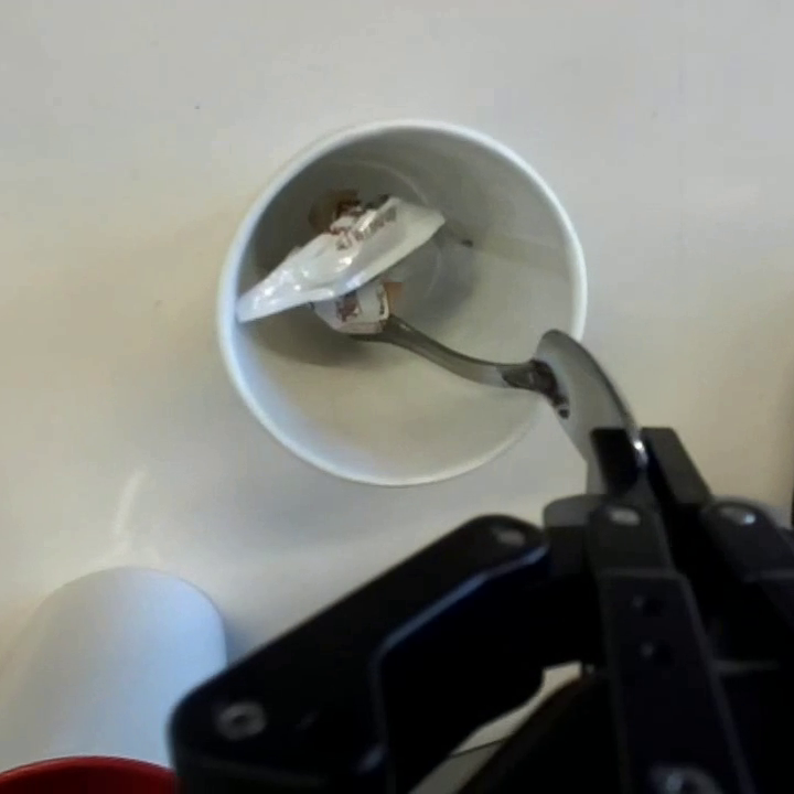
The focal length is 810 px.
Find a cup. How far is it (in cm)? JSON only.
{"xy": [375, 415], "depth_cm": 22.6}
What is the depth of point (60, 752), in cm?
20.9
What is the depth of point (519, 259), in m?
0.223
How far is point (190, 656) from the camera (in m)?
0.277
